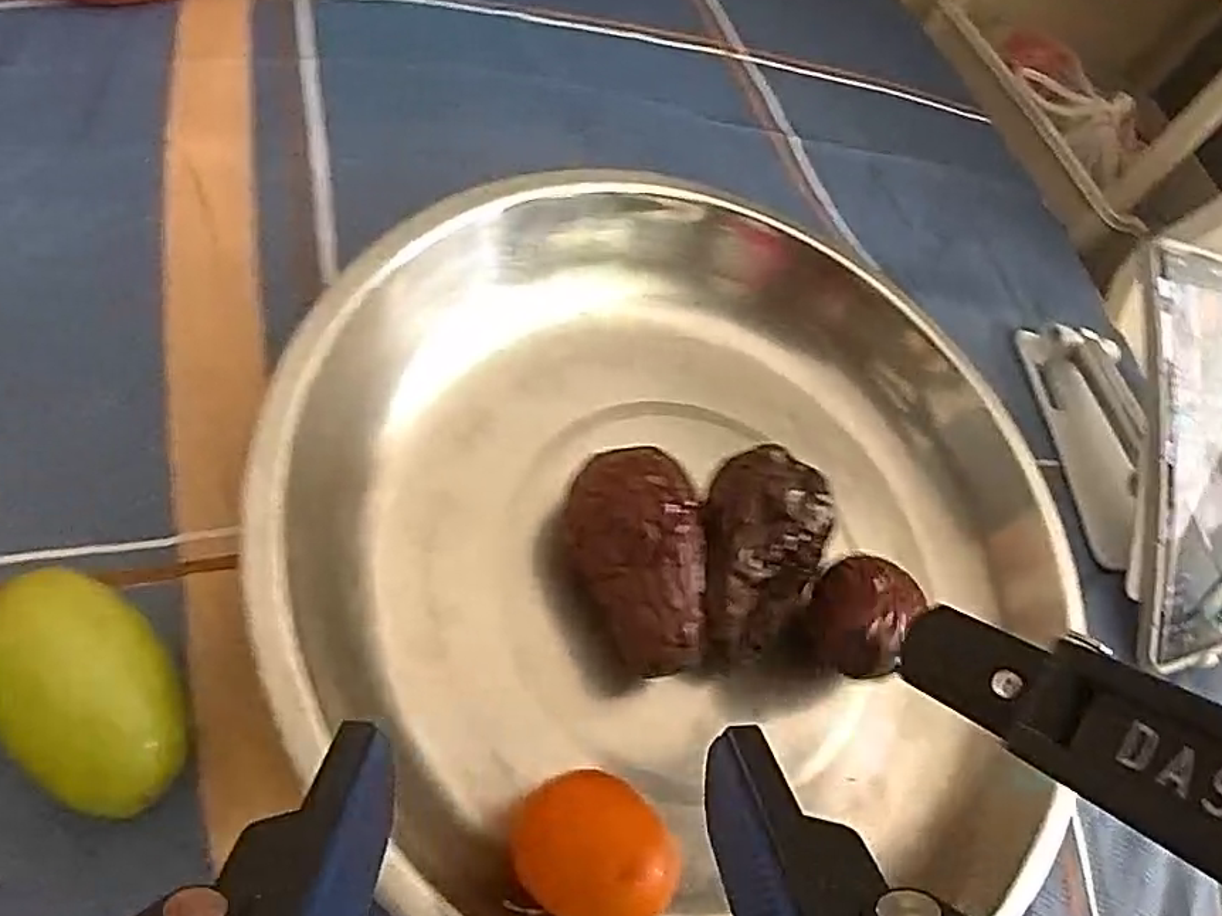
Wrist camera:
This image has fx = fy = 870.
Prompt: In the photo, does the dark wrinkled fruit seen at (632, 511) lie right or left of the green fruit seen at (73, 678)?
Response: Right

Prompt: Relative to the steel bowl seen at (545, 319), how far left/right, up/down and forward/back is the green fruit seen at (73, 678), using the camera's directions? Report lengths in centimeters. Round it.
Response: Left by 8 cm / down by 8 cm / back by 10 cm

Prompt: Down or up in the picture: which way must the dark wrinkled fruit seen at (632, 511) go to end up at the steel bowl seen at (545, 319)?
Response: Up

